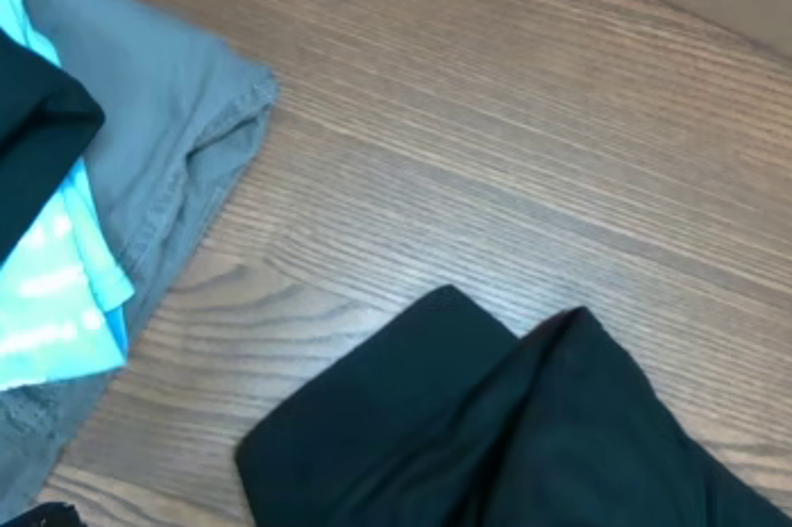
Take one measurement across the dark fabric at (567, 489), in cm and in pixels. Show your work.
Actual size ≈ 28.3 cm
Edge pixels: (246, 489), (750, 489)
Size in the image = 750 − 246 = 504 px
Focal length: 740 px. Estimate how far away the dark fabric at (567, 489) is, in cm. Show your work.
Distance = focal length × actual size ÷ size in the image = 740 × 28.3 ÷ 504 = 41.6 cm
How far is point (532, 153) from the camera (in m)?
0.44
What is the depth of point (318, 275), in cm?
40.0
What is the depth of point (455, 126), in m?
0.43
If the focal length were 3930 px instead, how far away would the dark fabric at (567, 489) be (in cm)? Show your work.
Distance = focal length × actual size ÷ size in the image = 3930 × 28.3 ÷ 504 = 220.7 cm
